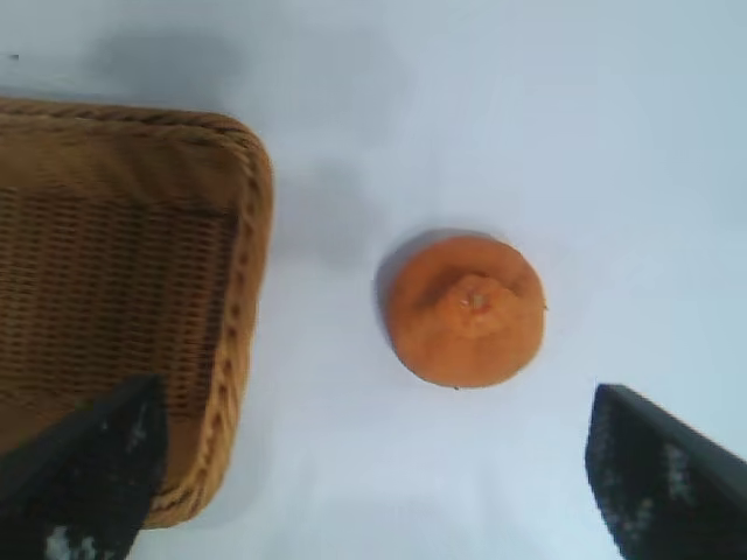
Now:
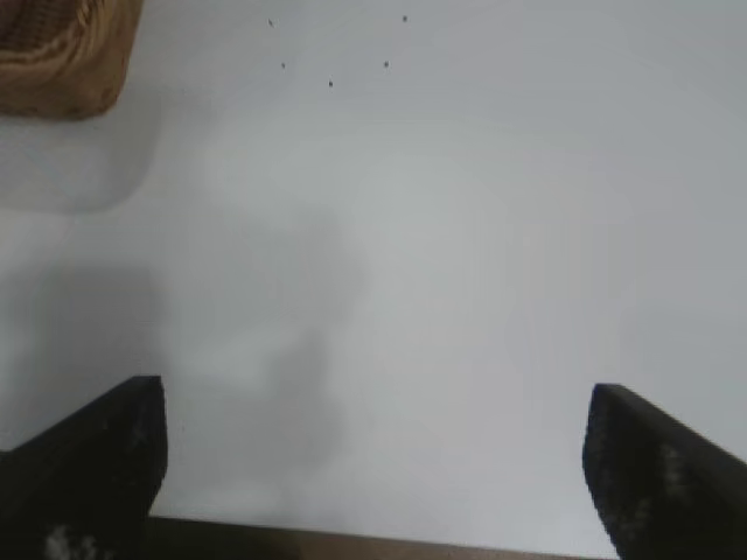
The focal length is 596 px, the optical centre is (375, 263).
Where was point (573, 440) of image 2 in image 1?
out of view
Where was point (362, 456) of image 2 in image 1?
out of view
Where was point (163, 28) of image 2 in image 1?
[278, 334]
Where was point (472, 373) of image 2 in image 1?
out of view
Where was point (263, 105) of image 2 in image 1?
[386, 429]
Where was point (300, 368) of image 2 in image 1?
out of view
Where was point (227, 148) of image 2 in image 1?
[350, 479]
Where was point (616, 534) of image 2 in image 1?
on the gripper
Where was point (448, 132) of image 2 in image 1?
hidden
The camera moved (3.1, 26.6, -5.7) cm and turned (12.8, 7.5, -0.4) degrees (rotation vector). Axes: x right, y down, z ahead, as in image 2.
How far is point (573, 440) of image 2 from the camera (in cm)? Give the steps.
Match in image 1: out of view, so can't triangulate
Depth by eye ≈ 31.8 cm
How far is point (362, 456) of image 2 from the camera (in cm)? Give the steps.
Match in image 1: out of view, so can't triangulate
Depth by eye ≈ 31.3 cm
